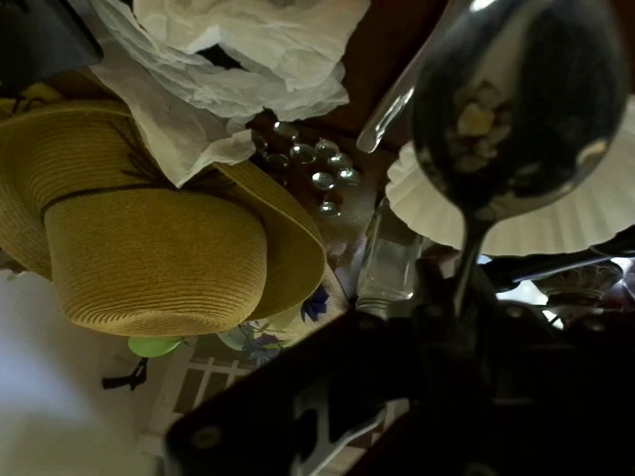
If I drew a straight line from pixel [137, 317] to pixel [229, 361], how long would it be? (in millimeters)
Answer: About 1719 millimeters.
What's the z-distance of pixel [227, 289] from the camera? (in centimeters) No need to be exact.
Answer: Looks like 41 centimeters.
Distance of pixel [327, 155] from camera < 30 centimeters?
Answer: No.
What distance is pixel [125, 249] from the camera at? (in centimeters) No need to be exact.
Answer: The depth is 38 centimeters.
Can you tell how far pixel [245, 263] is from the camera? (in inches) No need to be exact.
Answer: Pixel [245, 263] sits about 17 inches away.
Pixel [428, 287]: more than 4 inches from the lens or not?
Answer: Yes.
